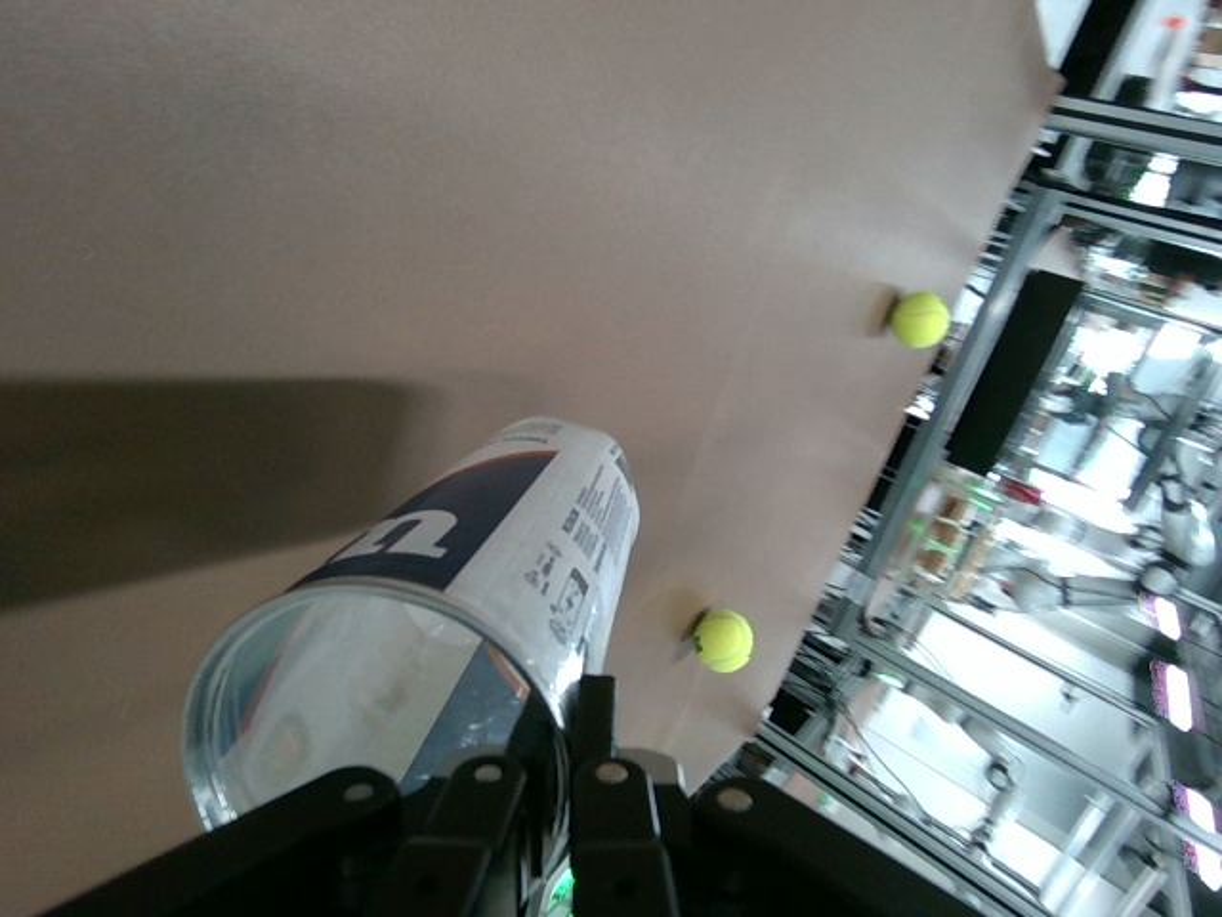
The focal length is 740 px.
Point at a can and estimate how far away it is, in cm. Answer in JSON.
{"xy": [464, 612], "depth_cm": 14.3}
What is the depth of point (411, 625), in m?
0.212
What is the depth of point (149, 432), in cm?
24.3
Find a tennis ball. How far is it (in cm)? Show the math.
Pixel: (722, 635)
Endpoints: (723, 608), (723, 671)
Span in pixels = 671 - 608 = 63 px
Actual span ≈ 6.9 cm
Distance from the camera = focal length × actual span / span in pixels = 740 × 6.9 / 63 = 81.0 cm
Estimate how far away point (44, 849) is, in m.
0.279
